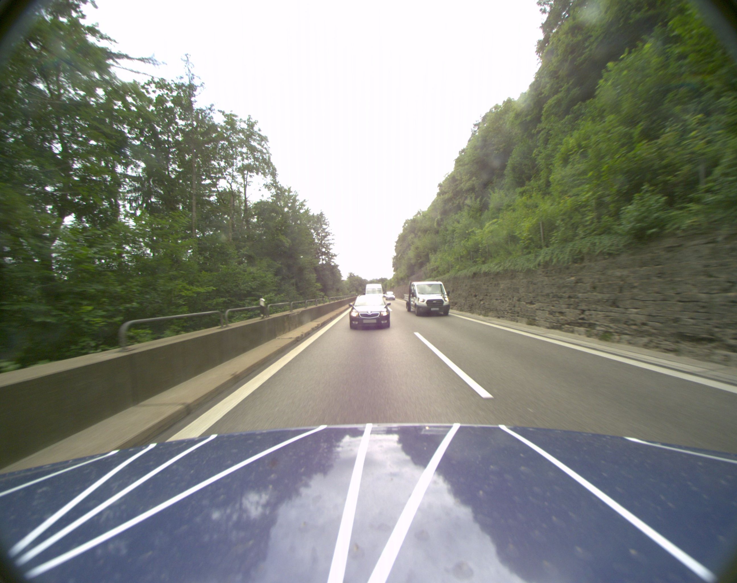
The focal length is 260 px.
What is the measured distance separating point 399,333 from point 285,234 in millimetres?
25543

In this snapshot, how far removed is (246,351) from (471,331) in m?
7.81

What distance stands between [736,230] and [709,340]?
2055 millimetres

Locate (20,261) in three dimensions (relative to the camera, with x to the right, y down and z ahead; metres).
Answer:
(-9.14, -0.85, 6.77)

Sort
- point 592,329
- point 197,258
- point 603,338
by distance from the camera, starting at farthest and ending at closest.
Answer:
point 197,258
point 592,329
point 603,338

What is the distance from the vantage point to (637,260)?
6.44 meters

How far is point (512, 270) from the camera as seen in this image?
39.7 ft

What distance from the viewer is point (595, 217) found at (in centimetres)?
804

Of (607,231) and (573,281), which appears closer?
(607,231)

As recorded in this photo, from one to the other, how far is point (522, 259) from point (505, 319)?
2.80 meters

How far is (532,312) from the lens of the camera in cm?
1001

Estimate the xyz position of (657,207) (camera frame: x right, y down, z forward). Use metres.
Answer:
(6.85, -2.06, 6.17)

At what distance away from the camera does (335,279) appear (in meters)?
59.8

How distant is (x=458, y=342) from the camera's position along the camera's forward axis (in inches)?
326

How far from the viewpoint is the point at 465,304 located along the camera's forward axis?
56.6 ft

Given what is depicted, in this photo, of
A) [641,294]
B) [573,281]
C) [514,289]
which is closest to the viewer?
[641,294]

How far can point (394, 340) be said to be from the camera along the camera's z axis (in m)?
8.91

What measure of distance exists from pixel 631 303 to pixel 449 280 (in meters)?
16.0

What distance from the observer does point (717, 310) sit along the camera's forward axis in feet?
15.6

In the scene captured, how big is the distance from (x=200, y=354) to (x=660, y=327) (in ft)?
31.0

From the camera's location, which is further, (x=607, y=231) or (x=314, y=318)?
(x=314, y=318)

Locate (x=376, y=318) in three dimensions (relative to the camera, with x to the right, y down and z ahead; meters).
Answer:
(0.30, 1.12, 12.16)
